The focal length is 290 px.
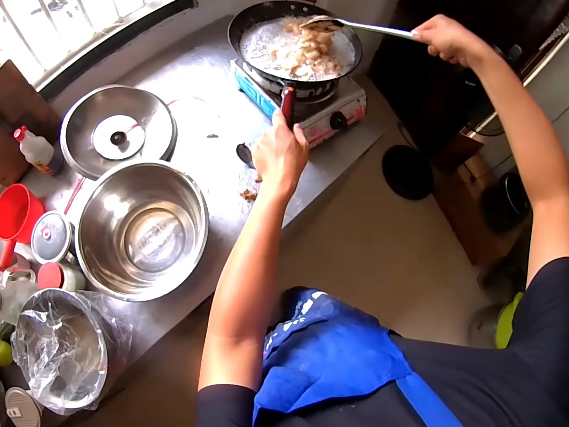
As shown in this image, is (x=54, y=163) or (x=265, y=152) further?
(x=54, y=163)

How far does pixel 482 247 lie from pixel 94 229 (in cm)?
212.0

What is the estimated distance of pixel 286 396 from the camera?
10.38 inches

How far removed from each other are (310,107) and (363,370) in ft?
2.37

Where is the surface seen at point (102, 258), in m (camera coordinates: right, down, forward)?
(-0.446, 0.108, 0.608)

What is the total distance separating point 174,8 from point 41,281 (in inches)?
38.80

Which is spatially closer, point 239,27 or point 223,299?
point 223,299

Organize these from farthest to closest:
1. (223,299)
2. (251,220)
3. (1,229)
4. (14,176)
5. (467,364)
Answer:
(14,176) > (1,229) > (251,220) > (223,299) > (467,364)

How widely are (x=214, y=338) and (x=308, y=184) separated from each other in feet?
1.78

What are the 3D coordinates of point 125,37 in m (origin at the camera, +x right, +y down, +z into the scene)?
(-0.520, -0.613, 0.751)

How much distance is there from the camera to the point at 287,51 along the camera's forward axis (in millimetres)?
695

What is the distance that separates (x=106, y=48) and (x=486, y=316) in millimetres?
2234

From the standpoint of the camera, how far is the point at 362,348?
340 mm

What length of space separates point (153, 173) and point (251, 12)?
545 millimetres

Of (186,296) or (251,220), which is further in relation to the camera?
(186,296)

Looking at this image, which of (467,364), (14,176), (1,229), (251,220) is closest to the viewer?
(467,364)

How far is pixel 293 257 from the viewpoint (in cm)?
167.0

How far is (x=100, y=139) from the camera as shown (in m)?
0.73

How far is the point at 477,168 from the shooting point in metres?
1.52

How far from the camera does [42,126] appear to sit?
0.66 meters

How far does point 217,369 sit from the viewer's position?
32.5 centimetres

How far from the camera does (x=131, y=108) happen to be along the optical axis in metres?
0.75

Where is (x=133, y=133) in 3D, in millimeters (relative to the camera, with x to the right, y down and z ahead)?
(-467, -257, 802)
